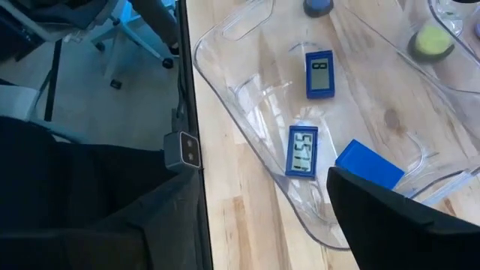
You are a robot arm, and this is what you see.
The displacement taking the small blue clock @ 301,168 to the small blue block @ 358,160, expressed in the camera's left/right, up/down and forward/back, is 6 cm right, 1 cm up and 2 cm back.
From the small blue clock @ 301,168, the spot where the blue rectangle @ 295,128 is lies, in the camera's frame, 0 cm left, 5 cm up and 2 cm forward.
